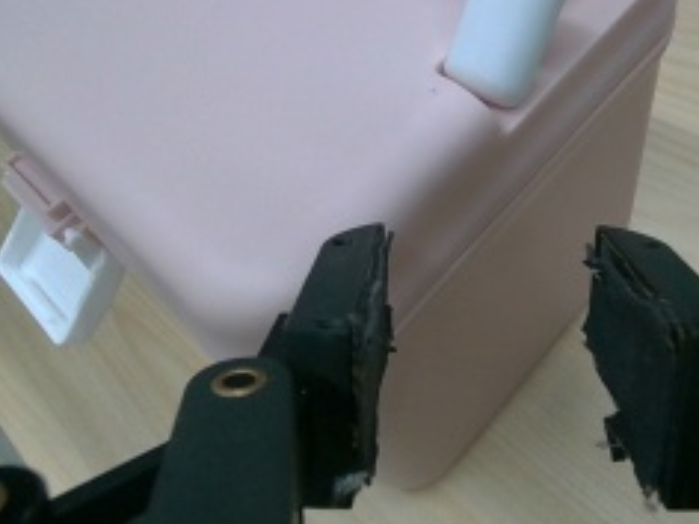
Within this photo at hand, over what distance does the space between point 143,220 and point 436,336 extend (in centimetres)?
7.3

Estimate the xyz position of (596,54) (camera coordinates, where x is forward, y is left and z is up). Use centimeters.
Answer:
(14.4, -5.8, 4.9)

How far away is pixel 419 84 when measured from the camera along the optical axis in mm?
140

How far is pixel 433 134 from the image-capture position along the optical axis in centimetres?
13.3

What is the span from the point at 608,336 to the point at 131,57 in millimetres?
135

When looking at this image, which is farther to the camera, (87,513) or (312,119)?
(312,119)

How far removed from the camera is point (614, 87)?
0.510 ft

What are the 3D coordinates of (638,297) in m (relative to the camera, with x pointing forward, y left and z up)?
(0.079, -0.037, -0.005)

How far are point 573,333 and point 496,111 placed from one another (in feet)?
0.476

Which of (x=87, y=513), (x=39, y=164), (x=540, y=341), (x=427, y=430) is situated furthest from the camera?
(x=540, y=341)

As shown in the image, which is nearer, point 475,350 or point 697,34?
point 475,350

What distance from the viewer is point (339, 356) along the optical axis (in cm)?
7.4

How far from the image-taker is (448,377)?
18.3 centimetres

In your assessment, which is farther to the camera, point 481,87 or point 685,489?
point 481,87

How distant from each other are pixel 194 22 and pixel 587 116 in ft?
0.336

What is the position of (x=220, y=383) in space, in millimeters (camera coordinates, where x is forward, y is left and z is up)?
(73, 14, -13)

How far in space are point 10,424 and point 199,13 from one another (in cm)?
22.4

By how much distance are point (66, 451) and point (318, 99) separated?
22.3 cm

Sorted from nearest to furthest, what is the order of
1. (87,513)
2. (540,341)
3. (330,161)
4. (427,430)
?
1. (87,513)
2. (330,161)
3. (427,430)
4. (540,341)

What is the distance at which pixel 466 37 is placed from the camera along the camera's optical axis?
0.133m

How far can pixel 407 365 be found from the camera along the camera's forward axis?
6.24 inches

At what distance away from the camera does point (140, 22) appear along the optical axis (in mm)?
172

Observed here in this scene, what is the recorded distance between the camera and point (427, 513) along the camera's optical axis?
23.7 cm
